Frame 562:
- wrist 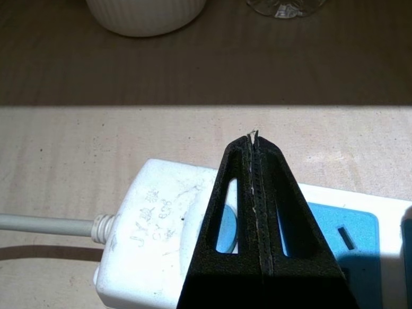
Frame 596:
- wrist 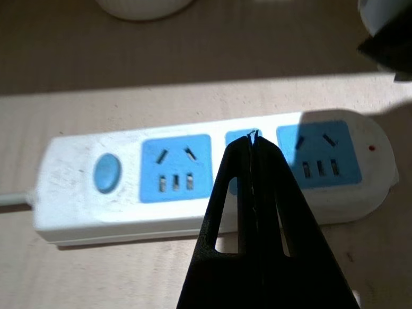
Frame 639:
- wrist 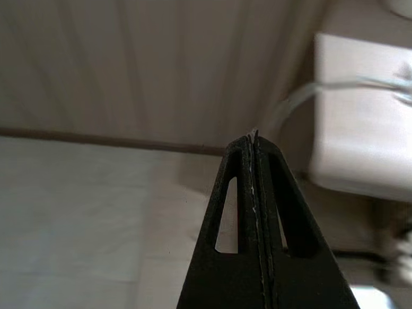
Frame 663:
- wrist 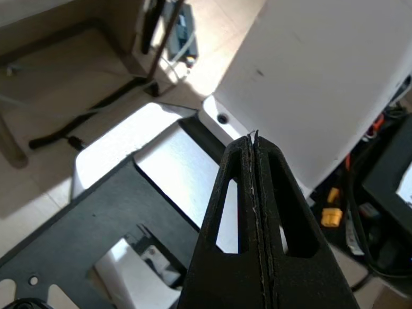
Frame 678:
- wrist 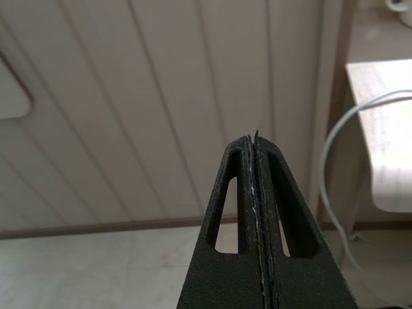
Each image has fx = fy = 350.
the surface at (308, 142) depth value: 83 centimetres
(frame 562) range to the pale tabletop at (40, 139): 21 centimetres
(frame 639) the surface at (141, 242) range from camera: 101 centimetres
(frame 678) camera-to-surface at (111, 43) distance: 65 centimetres
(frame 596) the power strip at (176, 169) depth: 16 centimetres
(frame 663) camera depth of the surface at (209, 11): 125 centimetres
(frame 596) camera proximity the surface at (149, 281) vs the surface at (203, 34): the surface at (149, 281)
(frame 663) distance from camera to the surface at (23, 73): 97 centimetres
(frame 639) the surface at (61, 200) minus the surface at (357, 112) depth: 64 centimetres
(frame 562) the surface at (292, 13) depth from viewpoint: 27 centimetres
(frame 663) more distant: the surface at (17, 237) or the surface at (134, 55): the surface at (134, 55)
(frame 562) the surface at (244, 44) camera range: 26 centimetres
